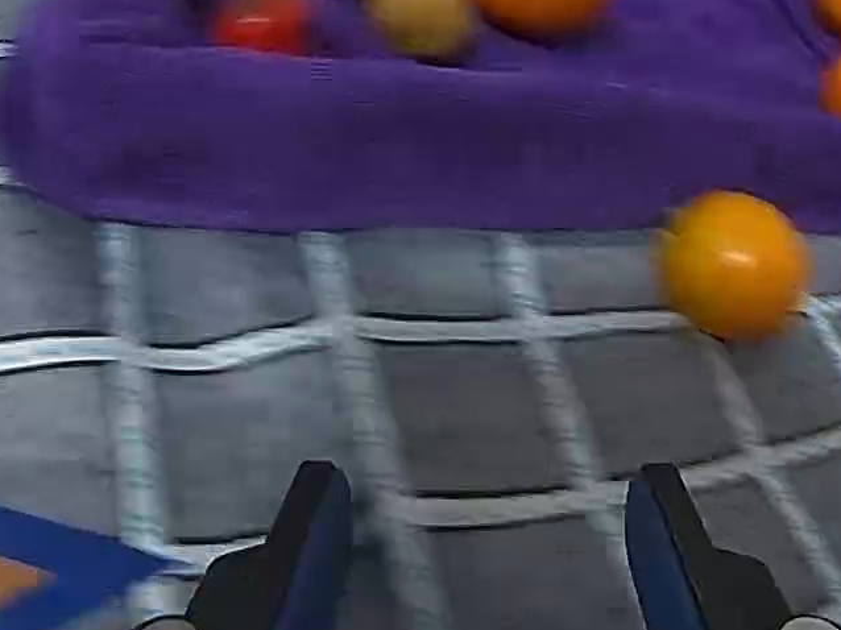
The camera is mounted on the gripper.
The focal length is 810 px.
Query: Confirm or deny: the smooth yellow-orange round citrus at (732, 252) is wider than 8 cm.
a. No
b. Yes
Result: a.
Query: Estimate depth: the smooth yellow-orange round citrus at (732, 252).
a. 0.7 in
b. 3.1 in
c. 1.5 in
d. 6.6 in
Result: d.
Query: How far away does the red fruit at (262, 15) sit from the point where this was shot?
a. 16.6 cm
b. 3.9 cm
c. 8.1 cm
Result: a.
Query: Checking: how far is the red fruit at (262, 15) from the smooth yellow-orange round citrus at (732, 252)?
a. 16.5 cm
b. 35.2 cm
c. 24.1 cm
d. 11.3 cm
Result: d.
